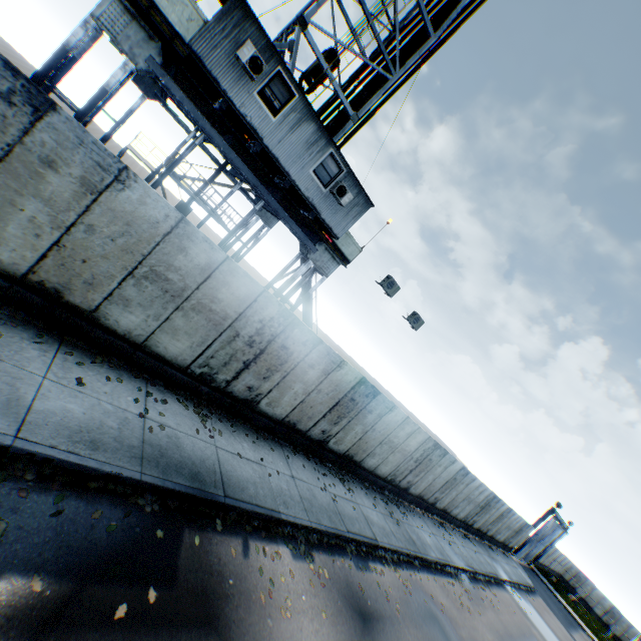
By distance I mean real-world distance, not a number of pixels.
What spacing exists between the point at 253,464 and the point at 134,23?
11951mm

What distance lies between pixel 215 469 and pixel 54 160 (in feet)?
21.5

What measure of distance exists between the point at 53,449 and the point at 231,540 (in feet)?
11.7

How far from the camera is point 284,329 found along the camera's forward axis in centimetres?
874

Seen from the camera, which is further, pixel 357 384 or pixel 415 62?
pixel 415 62

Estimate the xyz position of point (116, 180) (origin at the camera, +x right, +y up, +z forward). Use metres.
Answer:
(-3.69, 2.53, 5.80)

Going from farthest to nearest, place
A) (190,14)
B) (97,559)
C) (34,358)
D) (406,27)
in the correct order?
(406,27) → (190,14) → (34,358) → (97,559)

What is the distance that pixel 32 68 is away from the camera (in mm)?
30984

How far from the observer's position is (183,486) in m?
5.99

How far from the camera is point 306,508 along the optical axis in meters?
8.74

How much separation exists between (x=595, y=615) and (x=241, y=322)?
74795mm

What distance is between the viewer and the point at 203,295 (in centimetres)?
743

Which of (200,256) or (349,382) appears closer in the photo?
(200,256)

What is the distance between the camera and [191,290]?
7.27m

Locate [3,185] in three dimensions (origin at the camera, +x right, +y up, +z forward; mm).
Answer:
(-5196, 2208, 5254)

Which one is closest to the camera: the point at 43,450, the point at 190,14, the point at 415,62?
the point at 43,450

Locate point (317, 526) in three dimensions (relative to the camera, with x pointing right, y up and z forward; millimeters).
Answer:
(-66, -5454, 8492)

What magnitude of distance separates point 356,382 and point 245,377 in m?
3.85

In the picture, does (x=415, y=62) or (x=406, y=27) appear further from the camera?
(x=406, y=27)

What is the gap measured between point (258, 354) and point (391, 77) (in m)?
13.3

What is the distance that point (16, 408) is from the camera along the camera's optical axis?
467 centimetres

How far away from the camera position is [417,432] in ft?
45.9

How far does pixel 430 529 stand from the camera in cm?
1634
